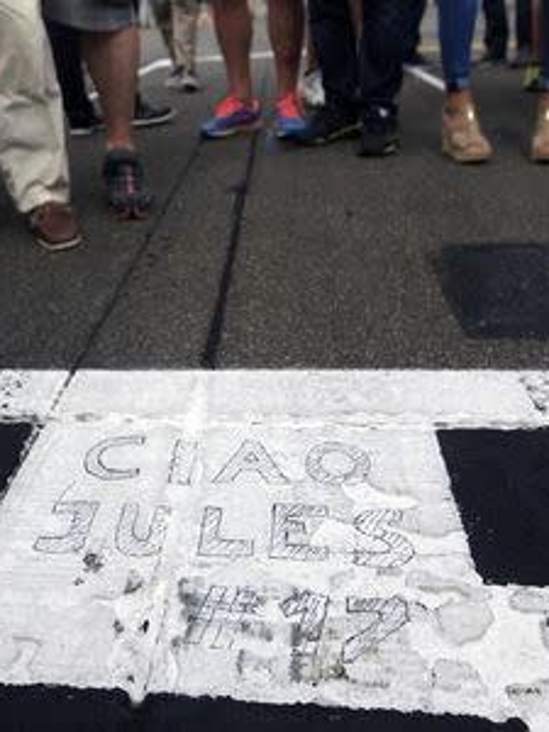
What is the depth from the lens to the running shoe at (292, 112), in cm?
345.9
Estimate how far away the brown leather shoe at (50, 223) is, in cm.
232.8
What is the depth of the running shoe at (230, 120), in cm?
368.0
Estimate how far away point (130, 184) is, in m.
2.543
